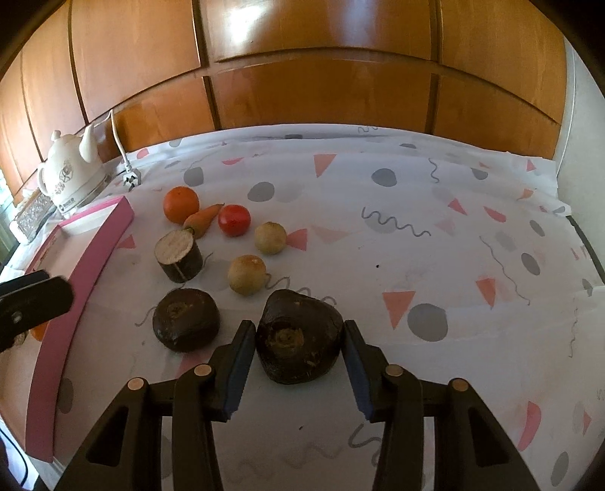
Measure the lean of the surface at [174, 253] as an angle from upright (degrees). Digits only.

81

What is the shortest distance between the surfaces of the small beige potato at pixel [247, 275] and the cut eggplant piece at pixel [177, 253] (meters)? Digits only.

0.03

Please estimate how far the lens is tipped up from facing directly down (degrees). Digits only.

46

